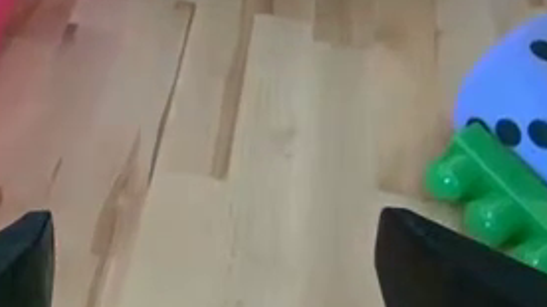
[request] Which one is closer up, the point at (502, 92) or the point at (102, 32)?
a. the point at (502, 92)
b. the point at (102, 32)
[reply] a
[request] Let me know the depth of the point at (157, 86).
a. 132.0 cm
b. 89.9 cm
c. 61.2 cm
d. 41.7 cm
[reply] d
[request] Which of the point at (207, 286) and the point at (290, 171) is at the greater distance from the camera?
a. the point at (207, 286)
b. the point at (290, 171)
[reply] b
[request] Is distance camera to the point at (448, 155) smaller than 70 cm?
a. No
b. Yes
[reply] b
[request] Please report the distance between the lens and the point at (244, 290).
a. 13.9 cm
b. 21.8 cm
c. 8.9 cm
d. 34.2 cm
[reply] d
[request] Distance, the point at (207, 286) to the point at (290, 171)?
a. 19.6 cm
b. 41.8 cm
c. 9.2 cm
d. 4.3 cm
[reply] c
